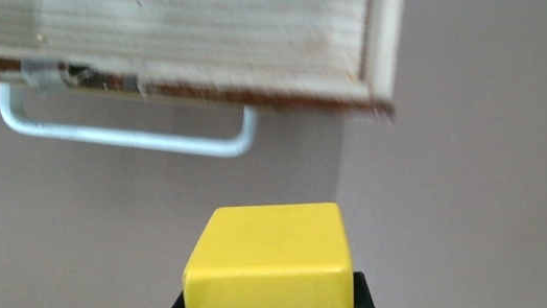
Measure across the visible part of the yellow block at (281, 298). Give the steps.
Actual size ≈ 4.9 cm
Opposite edges: (184, 298), (352, 298)
Apparent size = 352 - 184 = 168 px
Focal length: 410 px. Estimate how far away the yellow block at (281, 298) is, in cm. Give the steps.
Distance from the camera = focal length × actual size / apparent size = 410 × 4.9 / 168 = 12.0 cm
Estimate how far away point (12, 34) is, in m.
0.281
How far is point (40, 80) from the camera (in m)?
0.256
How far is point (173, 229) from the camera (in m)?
0.403
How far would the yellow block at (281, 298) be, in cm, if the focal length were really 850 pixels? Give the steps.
Distance from the camera = focal length × actual size / apparent size = 850 × 4.9 / 168 = 24.8 cm
